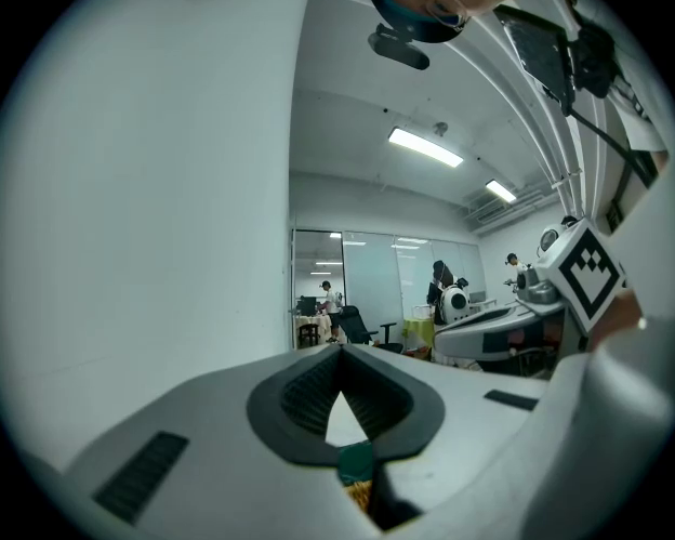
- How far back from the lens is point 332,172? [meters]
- 2.32 m
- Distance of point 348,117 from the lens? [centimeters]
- 143 cm
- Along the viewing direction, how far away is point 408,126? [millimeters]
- 1470 mm
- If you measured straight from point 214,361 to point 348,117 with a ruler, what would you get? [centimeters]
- 227 cm
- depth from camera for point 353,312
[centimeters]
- 213 cm
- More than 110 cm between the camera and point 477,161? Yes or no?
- Yes
